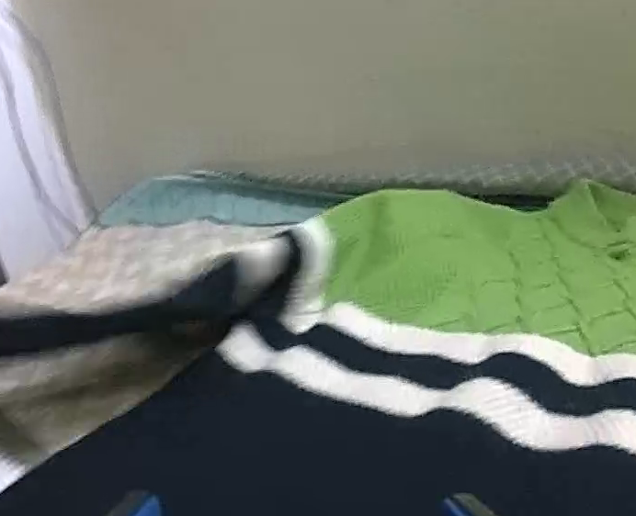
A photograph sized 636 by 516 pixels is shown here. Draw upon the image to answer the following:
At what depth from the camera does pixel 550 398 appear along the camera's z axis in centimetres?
22.2

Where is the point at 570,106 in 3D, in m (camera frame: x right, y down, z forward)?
(0.161, -0.100, 0.409)

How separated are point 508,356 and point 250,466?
0.106m

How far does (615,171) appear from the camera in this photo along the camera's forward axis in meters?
0.389

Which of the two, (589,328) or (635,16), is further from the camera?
(635,16)

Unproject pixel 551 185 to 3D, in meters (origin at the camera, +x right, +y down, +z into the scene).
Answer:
(0.148, -0.049, 0.415)

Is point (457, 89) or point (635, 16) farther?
point (457, 89)

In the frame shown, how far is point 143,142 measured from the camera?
712mm

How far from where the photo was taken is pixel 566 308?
0.269m

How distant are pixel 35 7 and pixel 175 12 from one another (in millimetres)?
260

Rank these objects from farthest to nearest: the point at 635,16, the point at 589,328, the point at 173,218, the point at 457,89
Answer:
the point at 173,218 → the point at 457,89 → the point at 635,16 → the point at 589,328

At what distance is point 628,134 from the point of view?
391 millimetres

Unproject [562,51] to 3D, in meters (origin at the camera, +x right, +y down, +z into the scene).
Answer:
(0.152, -0.132, 0.396)

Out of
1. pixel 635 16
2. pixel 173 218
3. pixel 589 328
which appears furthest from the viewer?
pixel 173 218

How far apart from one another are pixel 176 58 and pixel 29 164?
1.229ft

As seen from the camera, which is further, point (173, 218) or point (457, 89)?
point (173, 218)

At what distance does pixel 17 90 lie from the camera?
0.827 meters

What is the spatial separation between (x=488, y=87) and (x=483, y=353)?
24.2cm

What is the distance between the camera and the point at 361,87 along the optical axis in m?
0.504

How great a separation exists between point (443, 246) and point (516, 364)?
0.136 metres

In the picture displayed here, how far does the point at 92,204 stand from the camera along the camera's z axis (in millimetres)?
831

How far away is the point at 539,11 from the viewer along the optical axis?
0.393 meters

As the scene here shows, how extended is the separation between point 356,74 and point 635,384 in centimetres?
35.0
